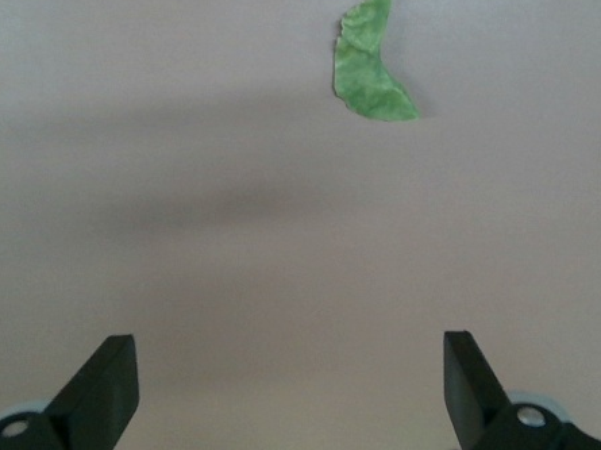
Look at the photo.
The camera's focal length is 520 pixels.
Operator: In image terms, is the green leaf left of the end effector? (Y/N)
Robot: N.
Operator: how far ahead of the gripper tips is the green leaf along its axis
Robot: 14.8 inches.
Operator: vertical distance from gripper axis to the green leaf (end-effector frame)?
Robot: Up: 2.9 inches.
